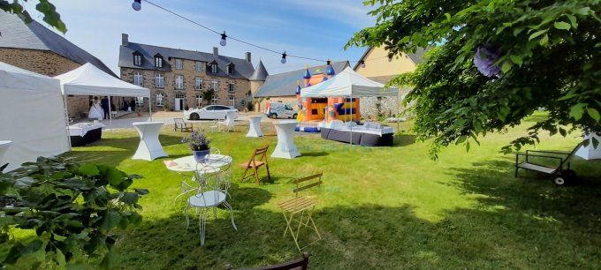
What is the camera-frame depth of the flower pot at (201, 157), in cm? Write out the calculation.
Edges: (192, 153), (209, 153)
Actual size across the line of sight: about 24.4 cm
Size in pixels = 209 - 192 = 17 px
Focal length: about 290 px
Depth = focal length * actual size / size in pixels = 290 * 24.4 / 17 = 416.2 cm
